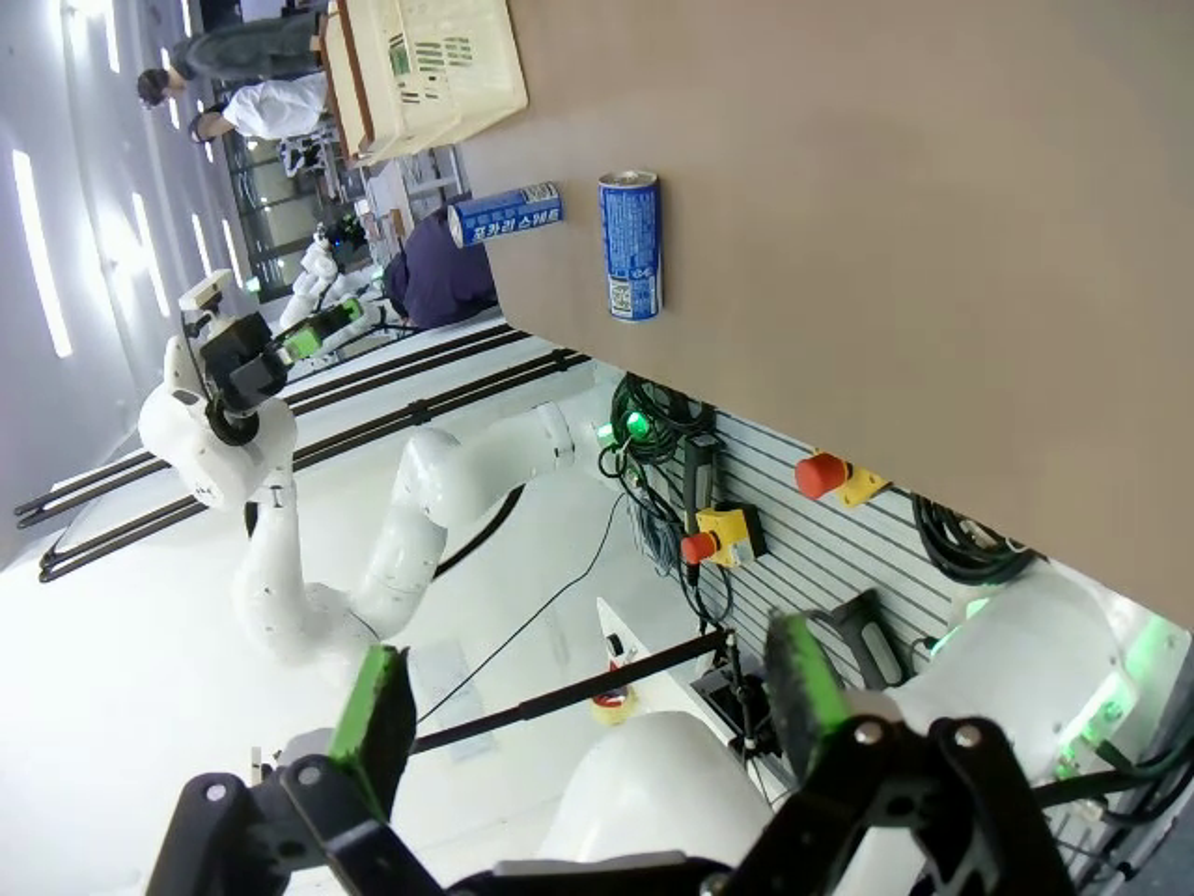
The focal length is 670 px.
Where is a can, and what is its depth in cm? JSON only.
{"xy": [631, 224], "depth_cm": 56.5}
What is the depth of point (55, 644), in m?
1.407
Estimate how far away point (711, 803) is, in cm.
35.1
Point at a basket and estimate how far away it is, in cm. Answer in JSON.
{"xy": [437, 73], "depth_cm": 69.4}
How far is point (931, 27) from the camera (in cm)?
26.2
